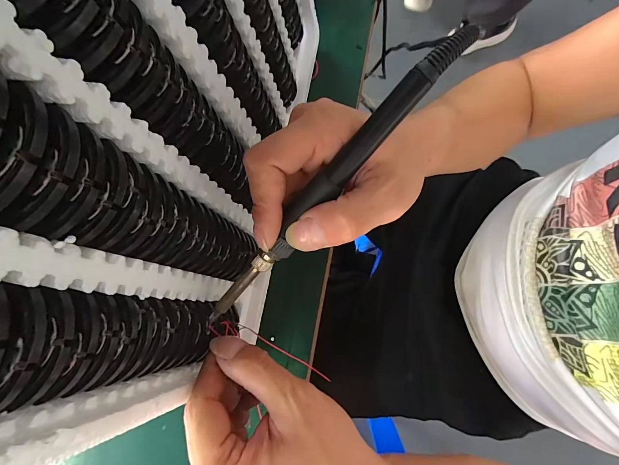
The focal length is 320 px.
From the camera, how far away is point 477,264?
0.35 meters

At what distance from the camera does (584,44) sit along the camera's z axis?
0.26 m

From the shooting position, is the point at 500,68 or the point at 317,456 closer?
the point at 317,456

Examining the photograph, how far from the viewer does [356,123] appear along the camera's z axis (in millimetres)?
160

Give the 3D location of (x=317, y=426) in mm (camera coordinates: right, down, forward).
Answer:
(4, 99, 163)

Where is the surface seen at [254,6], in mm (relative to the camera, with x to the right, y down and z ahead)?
(-37, -151, 214)

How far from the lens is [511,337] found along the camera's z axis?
0.31m

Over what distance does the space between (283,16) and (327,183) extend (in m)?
0.19

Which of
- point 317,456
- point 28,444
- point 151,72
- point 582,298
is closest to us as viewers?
point 28,444

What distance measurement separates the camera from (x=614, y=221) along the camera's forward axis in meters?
0.22

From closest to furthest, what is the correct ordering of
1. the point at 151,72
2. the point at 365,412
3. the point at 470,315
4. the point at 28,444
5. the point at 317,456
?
1. the point at 28,444
2. the point at 151,72
3. the point at 317,456
4. the point at 470,315
5. the point at 365,412

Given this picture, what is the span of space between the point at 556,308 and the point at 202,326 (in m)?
0.28

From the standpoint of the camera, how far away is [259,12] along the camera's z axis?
22.2 cm

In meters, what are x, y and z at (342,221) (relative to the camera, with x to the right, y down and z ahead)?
(0.016, -0.005, 0.152)

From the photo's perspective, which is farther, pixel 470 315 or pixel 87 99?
pixel 470 315

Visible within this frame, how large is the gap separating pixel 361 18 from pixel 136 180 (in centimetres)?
37.4

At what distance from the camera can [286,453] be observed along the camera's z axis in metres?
0.15

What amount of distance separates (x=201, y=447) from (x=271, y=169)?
13.9 centimetres

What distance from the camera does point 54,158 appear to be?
0.10 m

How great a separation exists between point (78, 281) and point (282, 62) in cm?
23.2

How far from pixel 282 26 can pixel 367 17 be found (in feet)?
0.57

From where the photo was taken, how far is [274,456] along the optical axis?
15.3 centimetres
